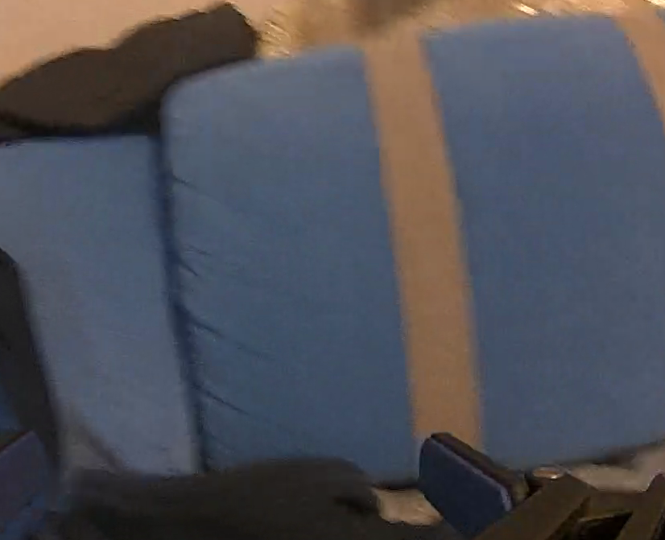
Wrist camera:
The spot at [379, 378] and the dark bunched cloth near [229, 521]: which is further from the camera?
The spot at [379, 378]
I'd like the distance from the camera to the spot at [229, 125].
Roughly 43.8 centimetres
Depth reading at the spot at [500, 262]?
Roughly 39.6 centimetres
So how far away from us is the spot at [636, 173] in this picture?
Roughly 39.0 centimetres
Depth of the spot at [105, 391] from the viewer?
Roughly 40.7 centimetres
Distance, the spot at [500, 262] to the dark bunched cloth near [229, 521]?
Roughly 23.9 centimetres
